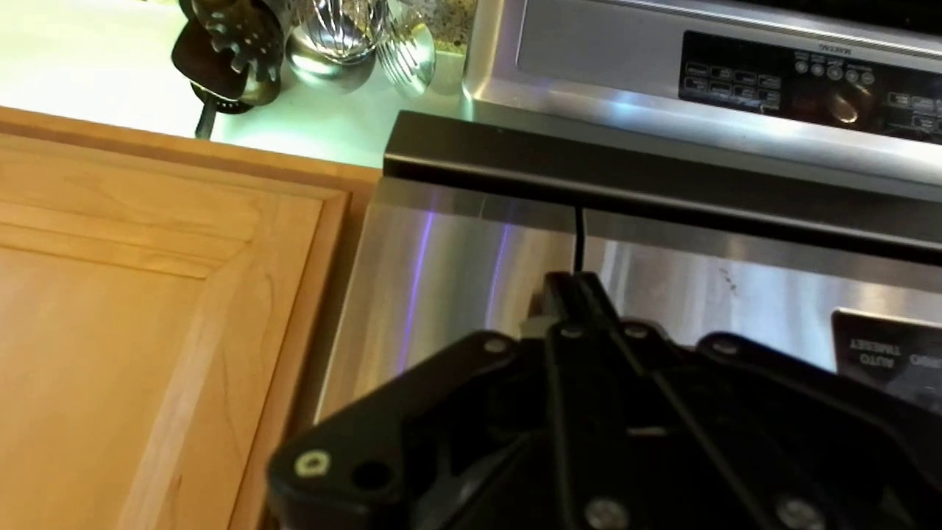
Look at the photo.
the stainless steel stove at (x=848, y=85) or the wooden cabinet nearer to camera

wooden cabinet

